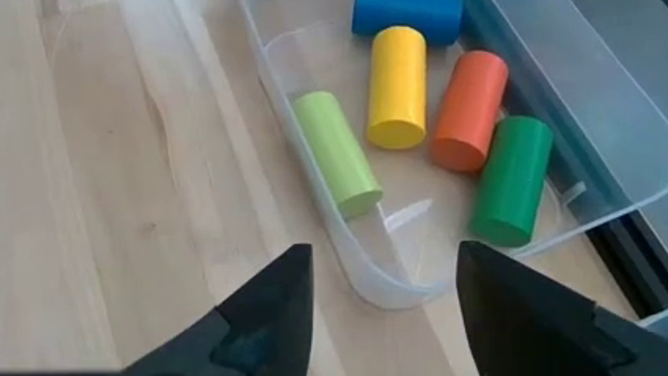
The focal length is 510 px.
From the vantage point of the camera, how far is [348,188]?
0.786ft

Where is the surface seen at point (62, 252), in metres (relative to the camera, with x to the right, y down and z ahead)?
(-0.136, 0.032, 0.253)

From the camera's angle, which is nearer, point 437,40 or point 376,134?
point 376,134

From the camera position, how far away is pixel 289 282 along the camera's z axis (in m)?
0.084

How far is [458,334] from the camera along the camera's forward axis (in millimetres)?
247

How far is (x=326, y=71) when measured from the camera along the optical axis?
1.004 feet

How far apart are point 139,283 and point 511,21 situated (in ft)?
0.791

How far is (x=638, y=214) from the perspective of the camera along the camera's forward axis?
257mm

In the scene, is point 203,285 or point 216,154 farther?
point 216,154

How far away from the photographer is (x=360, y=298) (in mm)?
251

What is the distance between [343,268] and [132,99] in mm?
155

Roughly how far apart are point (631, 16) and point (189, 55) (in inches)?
65.42

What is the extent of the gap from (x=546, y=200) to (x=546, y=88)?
60 millimetres

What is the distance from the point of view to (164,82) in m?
0.298

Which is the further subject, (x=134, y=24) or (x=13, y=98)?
(x=134, y=24)

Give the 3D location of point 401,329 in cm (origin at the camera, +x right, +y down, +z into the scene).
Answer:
(3.3, 6.9, 24.7)

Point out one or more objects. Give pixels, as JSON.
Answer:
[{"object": "clear bin", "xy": [635, 104]}]

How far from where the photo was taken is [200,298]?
0.247 m
